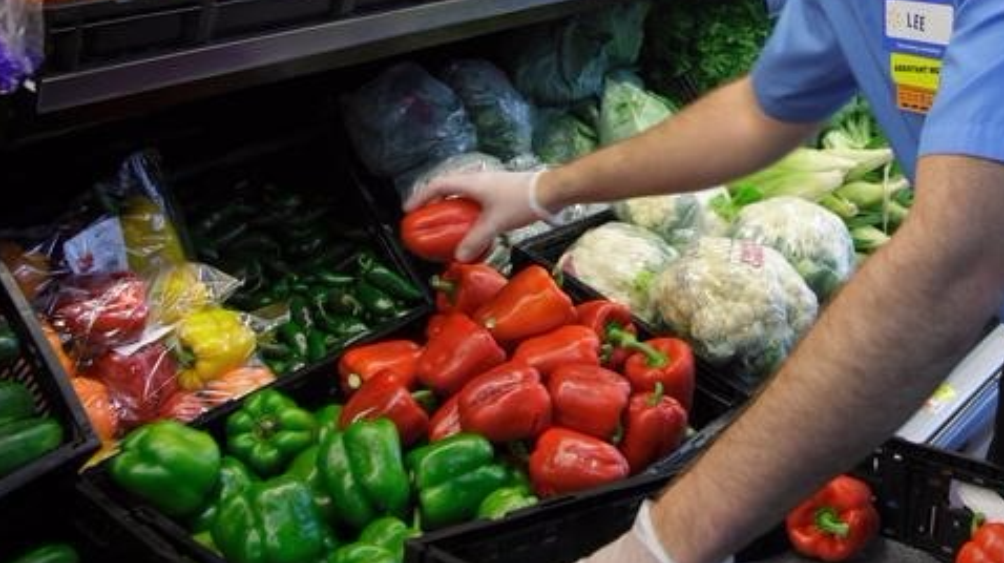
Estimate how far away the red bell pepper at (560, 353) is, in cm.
246.9
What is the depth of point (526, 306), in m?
2.59
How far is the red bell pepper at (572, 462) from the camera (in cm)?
224.0
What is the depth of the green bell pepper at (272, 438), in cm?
229.5
